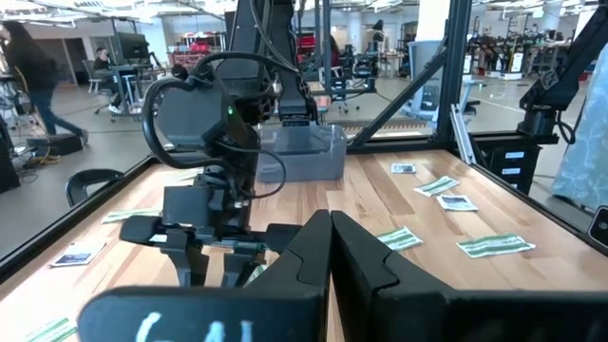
<question>In the direction the fingers point, how far is the green-printed strip at pixel (488,238) ahead of the jaws in inches? Leave out the unit.</question>
<answer>10.4</answer>
<question>Is the gripper more to the left than the green-printed strip at pixel (488,238) is?</question>
<answer>Yes</answer>
